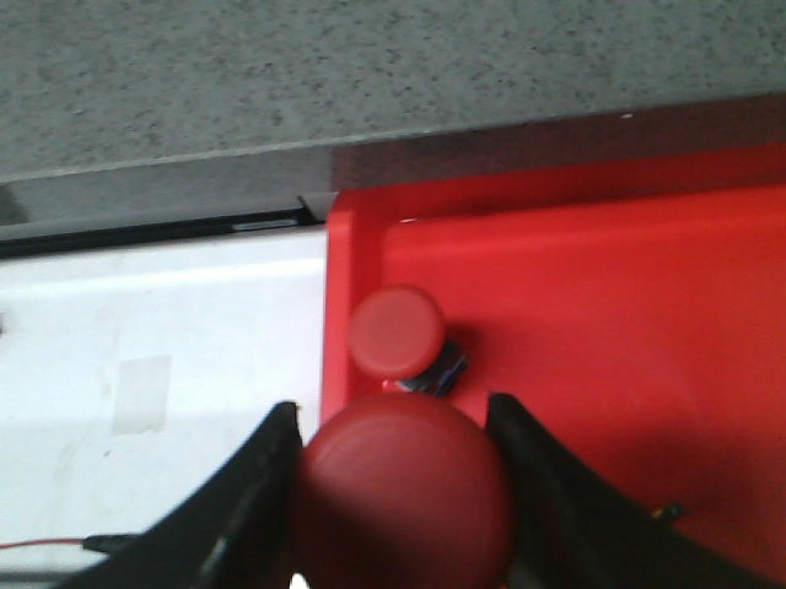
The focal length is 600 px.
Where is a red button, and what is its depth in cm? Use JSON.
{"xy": [397, 325], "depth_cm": 24.3}
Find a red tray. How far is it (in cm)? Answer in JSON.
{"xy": [626, 313], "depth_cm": 29.8}
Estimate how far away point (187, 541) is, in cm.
7.0
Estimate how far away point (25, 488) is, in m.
0.32
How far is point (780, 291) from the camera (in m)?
0.29
